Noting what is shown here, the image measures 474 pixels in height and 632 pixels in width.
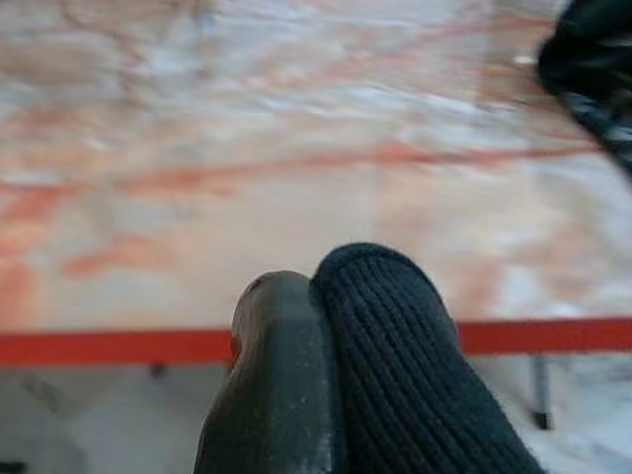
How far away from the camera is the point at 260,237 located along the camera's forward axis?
0.231 meters

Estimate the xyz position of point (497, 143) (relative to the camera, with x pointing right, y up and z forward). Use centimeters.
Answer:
(10.2, 5.2, 31.4)

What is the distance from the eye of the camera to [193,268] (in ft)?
0.705

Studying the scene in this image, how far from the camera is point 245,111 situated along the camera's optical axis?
369 mm

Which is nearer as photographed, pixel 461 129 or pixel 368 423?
pixel 368 423

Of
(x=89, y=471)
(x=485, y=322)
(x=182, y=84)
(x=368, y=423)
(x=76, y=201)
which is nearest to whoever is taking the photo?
(x=368, y=423)

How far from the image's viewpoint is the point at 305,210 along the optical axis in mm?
250

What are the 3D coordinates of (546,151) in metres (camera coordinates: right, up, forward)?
(0.125, 0.046, 0.305)

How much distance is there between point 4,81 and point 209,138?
26.8 cm

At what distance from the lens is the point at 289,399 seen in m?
0.066

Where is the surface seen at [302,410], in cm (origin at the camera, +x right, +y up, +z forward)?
(-0.2, -2.1, 6.5)

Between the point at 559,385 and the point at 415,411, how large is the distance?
111.8cm

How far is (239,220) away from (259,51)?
0.319 meters

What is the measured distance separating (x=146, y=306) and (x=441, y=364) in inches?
5.94

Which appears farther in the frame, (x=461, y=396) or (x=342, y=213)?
(x=342, y=213)

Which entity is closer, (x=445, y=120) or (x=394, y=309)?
(x=394, y=309)

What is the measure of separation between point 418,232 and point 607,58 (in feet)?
0.712

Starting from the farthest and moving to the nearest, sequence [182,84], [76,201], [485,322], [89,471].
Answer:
[89,471]
[182,84]
[76,201]
[485,322]

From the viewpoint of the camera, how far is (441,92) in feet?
1.287

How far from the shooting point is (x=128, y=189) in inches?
10.98

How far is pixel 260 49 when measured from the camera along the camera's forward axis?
1.725 ft

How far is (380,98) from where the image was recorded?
38.1cm

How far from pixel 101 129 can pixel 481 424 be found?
1.139 ft
